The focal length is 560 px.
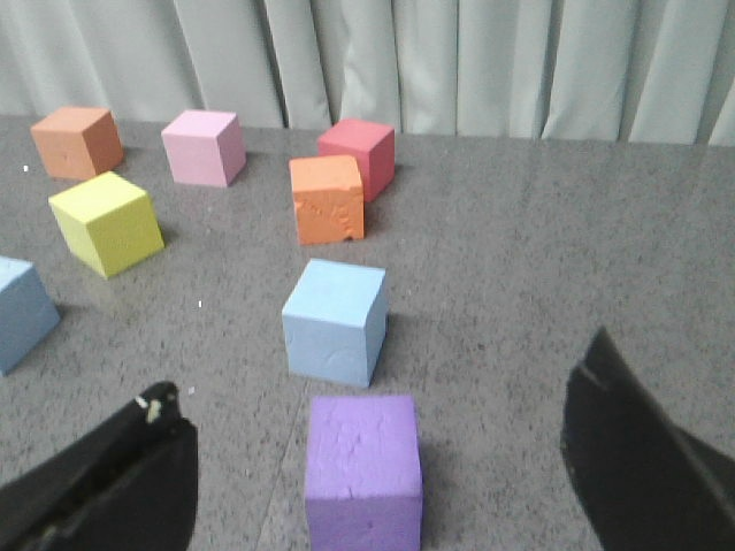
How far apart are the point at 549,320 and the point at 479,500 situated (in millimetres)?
169

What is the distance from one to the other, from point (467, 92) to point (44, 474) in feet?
2.185

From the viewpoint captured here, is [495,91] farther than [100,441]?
Yes

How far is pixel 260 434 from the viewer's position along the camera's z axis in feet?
1.234

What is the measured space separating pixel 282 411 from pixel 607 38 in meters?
0.521

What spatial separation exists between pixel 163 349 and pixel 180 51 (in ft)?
1.426

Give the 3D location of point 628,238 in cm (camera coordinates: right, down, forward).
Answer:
(24.4, -3.4, 53.3)

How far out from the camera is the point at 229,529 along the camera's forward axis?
32.7cm

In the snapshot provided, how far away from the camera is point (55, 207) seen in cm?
49.3

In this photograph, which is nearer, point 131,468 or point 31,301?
point 131,468

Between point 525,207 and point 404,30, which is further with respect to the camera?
point 404,30

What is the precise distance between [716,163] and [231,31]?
1.878 feet

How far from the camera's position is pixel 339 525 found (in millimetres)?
293

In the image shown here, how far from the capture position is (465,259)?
515 millimetres

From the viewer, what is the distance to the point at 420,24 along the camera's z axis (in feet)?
2.088

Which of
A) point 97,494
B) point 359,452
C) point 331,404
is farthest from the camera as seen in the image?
point 331,404

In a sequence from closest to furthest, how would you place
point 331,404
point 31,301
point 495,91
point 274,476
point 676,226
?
point 331,404 → point 274,476 → point 31,301 → point 676,226 → point 495,91

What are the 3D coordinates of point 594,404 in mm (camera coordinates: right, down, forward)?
(40, 23, 102)

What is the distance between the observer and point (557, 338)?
1.430 ft

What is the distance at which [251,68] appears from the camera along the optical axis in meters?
0.692

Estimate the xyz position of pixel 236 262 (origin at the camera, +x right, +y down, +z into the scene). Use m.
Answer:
(-0.120, -0.012, 0.519)

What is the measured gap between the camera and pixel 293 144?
2.296 feet

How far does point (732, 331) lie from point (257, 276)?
383mm
